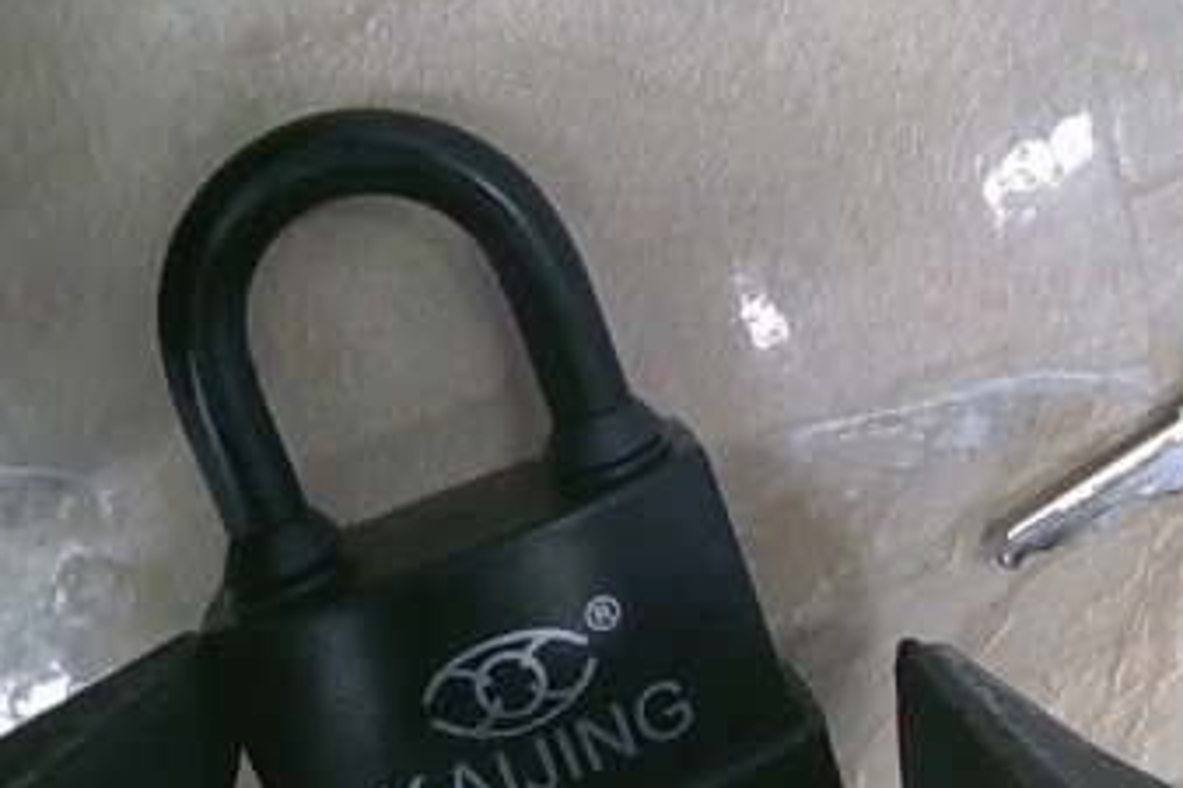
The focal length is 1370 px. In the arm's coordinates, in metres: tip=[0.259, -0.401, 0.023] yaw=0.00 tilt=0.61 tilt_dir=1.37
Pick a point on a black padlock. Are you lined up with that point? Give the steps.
Black padlock: at (533, 740)
Going straight down, the gripper lands at: (562, 670)
Error right in the picture ≈ -0.005 m
Error up in the picture ≈ 0.000 m
Picture right, in the arm's axes = (cos(yaw), sin(yaw)) = (cos(0.00), sin(0.00)) = (1.000, 0.000)
Picture up, in the arm's axes = (-sin(yaw), cos(yaw)) = (0.000, 1.000)
Move = error right * picture right + error up * picture up = -0.005 * (1.000, 0.000) + 0.000 * (0.000, 1.000) = (-0.005, 0.000) m
Goal = tip + move = (0.259, -0.401) + (-0.005, 0.000) = (0.254, -0.401) m
Distance to move = sqrt((-0.005)^2 + 0.000^2) = 0.005 m
Lined up (within 0.02 m)? 0.005 < 0.02, so yes
